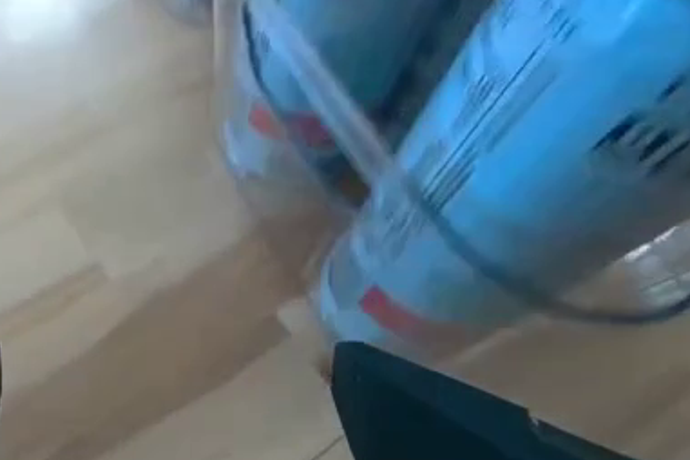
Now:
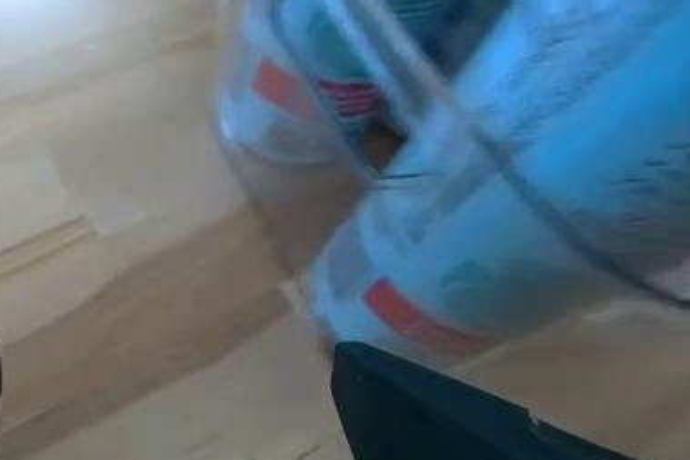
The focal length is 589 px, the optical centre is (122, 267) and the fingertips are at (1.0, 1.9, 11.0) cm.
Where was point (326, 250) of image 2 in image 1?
[328, 262]
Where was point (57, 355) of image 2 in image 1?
[78, 390]
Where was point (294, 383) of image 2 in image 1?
[294, 399]
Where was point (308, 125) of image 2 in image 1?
[298, 159]
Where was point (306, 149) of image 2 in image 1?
[302, 175]
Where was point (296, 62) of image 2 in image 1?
[276, 110]
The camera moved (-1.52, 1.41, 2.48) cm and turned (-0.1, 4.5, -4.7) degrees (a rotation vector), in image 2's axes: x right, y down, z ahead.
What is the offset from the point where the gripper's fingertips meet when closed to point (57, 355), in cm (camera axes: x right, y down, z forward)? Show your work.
Match in image 1: (78, 390)
Lens distortion: small
With the camera's turn undone = (78, 390) rotated by (0.1, -4.5, 4.7) degrees = (21, 384)
Parallax in x = 21 - 57 = -36 px
Pixels from centre = 21 - 122 = -101 px
Depth = (focal length * move right - pixels from centre * move ahead) / parallax = (589 * (-1.52) - (-101) * 2.48) / (-36) = (-895.28 - (-250.48)) / (-36) = -644.8 / (-36) = 17.9 cm
Right of the camera = (x - centre x) * depth / focal length = (57 - 122) * 17.9 / 589 = -2.0 cm
Down from the camera = (y - centre y) * depth / focal length = (355 - 267) * 17.9 / 589 = 2.7 cm
Offset = (right, down, depth) - fingertips = (-2.0, 2.7, 17.9) - (1.0, 1.9, 11.0) = (-3.0, 0.8, 6.9) cm
Between the fingers? no
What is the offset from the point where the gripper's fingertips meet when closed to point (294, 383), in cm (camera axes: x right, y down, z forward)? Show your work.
Match in image 1: (294, 399)
Lens distortion: small
With the camera's turn undone = (294, 399) rotated by (0.1, -4.5, 4.7) degrees = (234, 407)
Parallax in x = 234 - 294 = -60 px
Pixels from centre = 234 - 122 = 112 px
Depth = (focal length * move right - pixels from centre * move ahead) / parallax = (589 * (-1.52) - 112 * 2.48) / (-60) = (-895.28 - 277.76) / (-60) = -1173.04 / (-60) = 19.6 cm
Right of the camera = (x - centre x) * depth / focal length = (294 - 122) * 19.6 / 589 = 5.7 cm
Down from the camera = (y - centre y) * depth / focal length = (383 - 267) * 19.6 / 589 = 3.9 cm
Offset = (right, down, depth) - fingertips = (5.7, 3.9, 19.6) - (1.0, 1.9, 11.0) = (4.7, 2.0, 8.6) cm
Between the fingers? no
